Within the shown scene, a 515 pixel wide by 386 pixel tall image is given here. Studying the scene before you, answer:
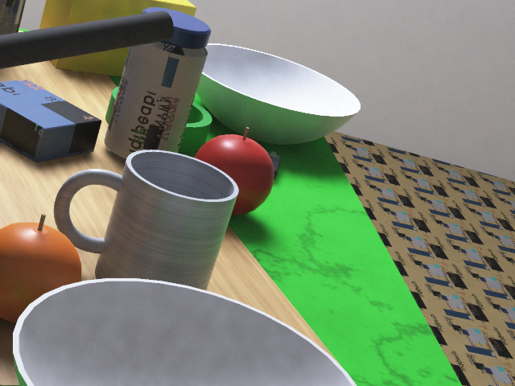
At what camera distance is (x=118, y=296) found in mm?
640

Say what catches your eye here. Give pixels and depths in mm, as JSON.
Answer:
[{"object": "box", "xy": [43, 123], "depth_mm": 886}, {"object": "jar", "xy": [158, 89], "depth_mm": 912}]

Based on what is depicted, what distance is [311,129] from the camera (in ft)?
3.514

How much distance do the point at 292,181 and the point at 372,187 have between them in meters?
2.858

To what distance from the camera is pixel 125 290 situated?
642 mm

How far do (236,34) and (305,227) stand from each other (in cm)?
328.6

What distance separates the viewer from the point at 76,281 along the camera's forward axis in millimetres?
655

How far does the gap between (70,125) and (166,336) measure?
300 millimetres

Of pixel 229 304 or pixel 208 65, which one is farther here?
pixel 208 65

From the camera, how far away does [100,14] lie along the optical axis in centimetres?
110.8

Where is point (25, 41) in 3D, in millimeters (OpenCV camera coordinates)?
(-151, -99, 750)

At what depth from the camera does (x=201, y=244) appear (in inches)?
28.22

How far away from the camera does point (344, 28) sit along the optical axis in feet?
13.714

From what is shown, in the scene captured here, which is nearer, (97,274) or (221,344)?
(221,344)

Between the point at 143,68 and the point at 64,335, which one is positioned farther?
the point at 143,68

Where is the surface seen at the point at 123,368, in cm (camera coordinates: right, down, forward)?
(-7.3, 9.6, 63.2)

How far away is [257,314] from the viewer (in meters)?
0.656

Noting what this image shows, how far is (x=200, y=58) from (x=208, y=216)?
0.793 ft
